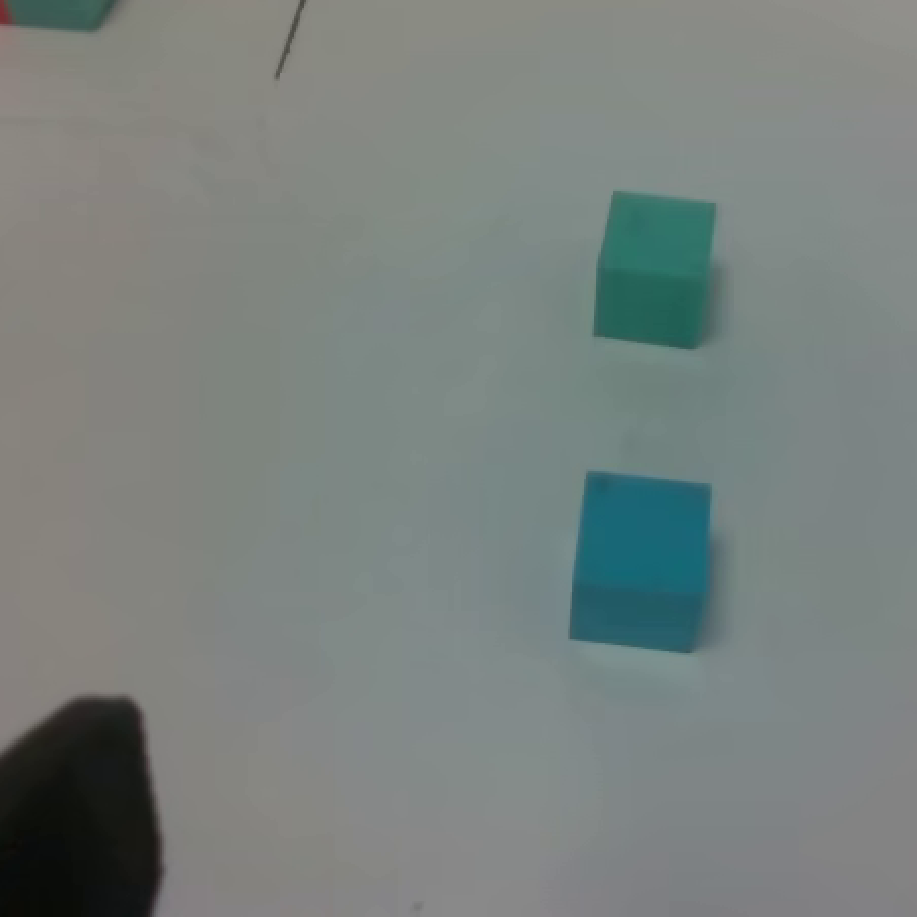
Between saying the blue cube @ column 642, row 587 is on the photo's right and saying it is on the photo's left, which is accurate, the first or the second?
the first
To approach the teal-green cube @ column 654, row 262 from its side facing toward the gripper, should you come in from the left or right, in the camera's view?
left
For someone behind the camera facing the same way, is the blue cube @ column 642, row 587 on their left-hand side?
no
